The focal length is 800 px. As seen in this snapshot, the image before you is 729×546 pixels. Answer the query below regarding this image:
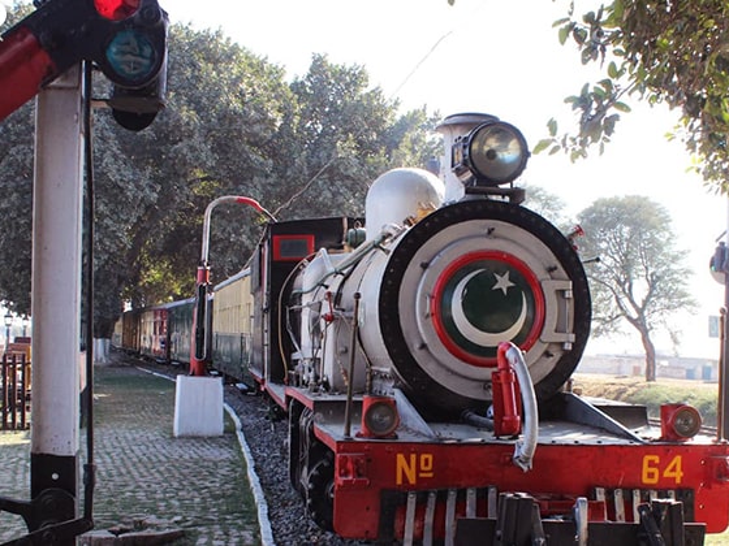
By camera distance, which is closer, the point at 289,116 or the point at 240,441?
the point at 240,441

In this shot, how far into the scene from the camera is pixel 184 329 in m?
25.8

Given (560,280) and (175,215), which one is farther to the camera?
(175,215)

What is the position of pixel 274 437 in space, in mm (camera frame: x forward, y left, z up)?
(11602, 1316, -2392)

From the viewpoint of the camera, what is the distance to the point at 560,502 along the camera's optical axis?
4.37 m

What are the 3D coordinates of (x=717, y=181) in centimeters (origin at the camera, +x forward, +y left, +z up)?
(723, -315, 82)

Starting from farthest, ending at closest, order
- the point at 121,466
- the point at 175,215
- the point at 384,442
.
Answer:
the point at 175,215, the point at 121,466, the point at 384,442

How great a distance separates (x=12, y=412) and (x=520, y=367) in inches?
419

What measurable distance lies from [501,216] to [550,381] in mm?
1138

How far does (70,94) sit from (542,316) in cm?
349

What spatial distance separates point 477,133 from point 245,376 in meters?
12.3

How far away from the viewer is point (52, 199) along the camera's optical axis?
8.34ft

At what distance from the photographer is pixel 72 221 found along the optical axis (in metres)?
2.55

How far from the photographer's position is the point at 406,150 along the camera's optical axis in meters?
28.4

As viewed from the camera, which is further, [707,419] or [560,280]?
[707,419]

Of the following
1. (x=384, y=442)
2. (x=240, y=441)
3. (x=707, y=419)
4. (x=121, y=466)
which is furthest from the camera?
(x=707, y=419)

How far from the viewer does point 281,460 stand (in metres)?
9.63

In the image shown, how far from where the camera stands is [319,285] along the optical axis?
7363 mm

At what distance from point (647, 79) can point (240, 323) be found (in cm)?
1219

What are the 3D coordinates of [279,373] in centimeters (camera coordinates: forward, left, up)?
(973, 104, -123)

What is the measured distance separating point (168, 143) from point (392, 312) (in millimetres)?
21845

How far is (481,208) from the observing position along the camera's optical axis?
5233 mm

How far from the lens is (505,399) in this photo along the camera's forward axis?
4.45m
